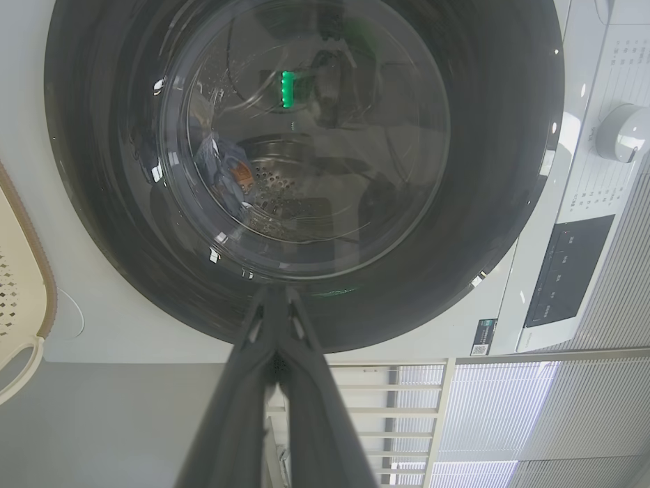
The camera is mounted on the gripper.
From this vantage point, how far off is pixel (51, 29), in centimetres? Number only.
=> 26.7
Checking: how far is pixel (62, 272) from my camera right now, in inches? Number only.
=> 16.0
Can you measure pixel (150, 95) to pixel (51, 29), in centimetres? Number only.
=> 9.4
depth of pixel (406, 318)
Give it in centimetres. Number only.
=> 41.5
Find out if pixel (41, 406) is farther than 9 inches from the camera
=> yes
